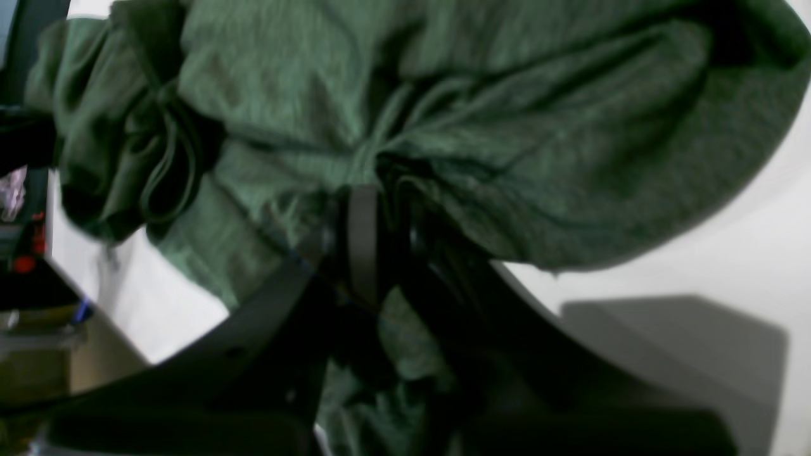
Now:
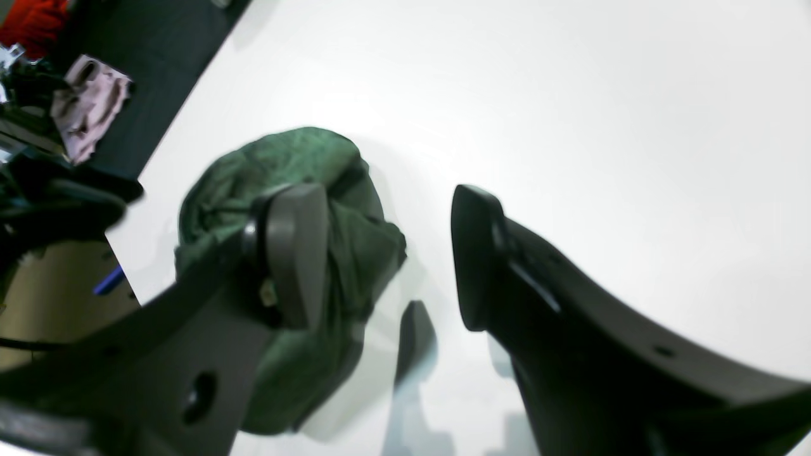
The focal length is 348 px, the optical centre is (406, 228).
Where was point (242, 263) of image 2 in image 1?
on the gripper
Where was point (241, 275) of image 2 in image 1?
on the gripper
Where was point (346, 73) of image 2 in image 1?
out of view
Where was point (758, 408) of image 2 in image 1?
on the gripper
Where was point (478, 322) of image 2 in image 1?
on the gripper
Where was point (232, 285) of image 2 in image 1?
on the gripper
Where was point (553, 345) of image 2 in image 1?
on the gripper
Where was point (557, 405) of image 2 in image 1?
on the gripper
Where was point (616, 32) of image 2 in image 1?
out of view
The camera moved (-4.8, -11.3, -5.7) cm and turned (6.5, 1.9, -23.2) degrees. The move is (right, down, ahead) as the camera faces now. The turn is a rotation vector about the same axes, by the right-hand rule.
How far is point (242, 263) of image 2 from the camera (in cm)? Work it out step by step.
Same point in image 1: it moves with the camera, so can't triangulate
Depth by eye ≈ 7.8 cm
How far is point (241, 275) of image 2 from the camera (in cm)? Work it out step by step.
Same point in image 1: it moves with the camera, so can't triangulate
Depth by eye ≈ 7.8 cm
